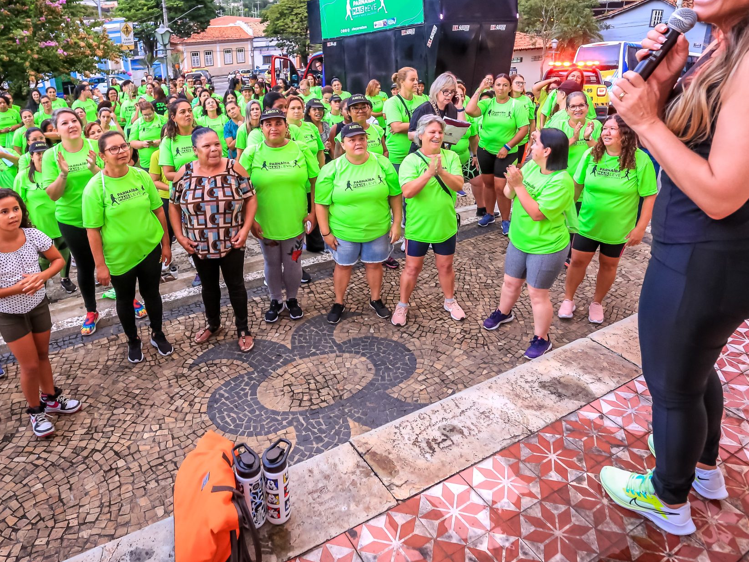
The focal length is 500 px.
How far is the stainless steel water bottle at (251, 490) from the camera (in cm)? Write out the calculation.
Opposite edges: (246, 444), (256, 526)
True size ≈ 37.6 cm
Size in pixels = √((256 - 246)² + (526 - 444)²) = 83 px
Distance from the camera = focal length · true size / size in pixels = 500 · 37.6 / 83 = 226.5 cm
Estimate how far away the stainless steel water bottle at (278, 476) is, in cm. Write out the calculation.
Opposite edges: (276, 440), (276, 524)
True size ≈ 38.3 cm
Size in pixels = 524 - 440 = 84 px
Distance from the camera = focal length · true size / size in pixels = 500 · 38.3 / 84 = 228.0 cm
